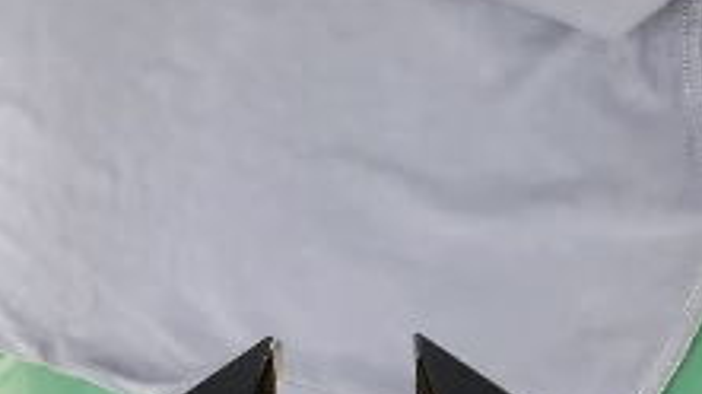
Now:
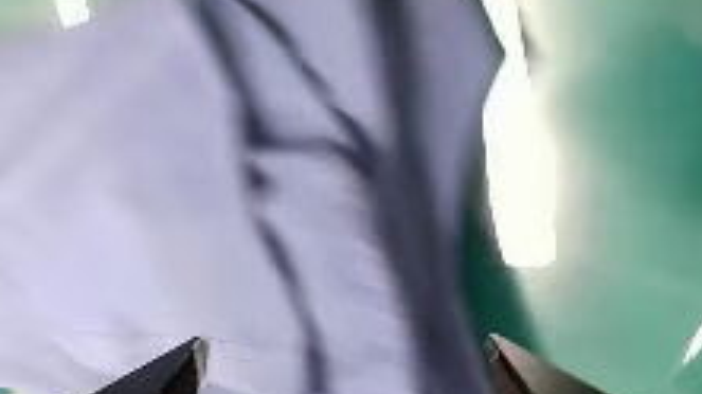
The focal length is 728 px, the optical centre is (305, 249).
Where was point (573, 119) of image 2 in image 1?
out of view
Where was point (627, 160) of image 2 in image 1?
out of view
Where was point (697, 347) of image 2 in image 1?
out of view
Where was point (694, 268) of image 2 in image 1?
out of view
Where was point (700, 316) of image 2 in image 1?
out of view
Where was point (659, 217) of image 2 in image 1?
out of view
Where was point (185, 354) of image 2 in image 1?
on the gripper
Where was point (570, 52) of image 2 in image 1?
out of view
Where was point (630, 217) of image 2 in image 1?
out of view
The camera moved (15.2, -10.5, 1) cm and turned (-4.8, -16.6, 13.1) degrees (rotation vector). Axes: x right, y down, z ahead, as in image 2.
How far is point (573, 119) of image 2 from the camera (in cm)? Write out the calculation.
Same point in image 1: out of view, so can't triangulate
Depth ≈ 20.7 cm
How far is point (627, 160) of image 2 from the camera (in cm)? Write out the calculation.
Same point in image 1: out of view, so can't triangulate
Depth ≈ 20.4 cm
